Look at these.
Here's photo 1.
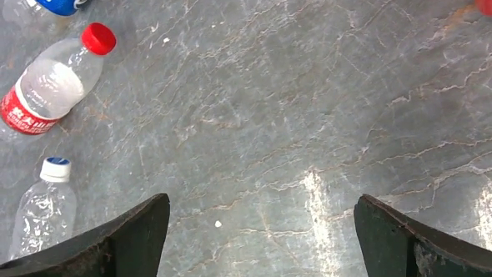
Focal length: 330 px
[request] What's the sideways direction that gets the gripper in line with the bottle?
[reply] left
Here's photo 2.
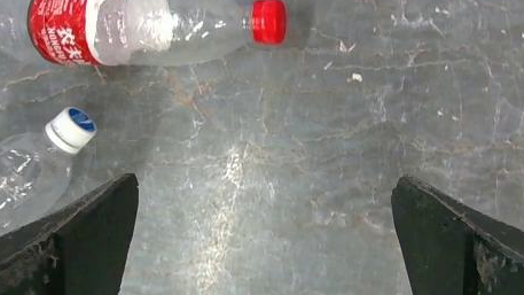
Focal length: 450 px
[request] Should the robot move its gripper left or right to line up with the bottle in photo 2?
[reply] left
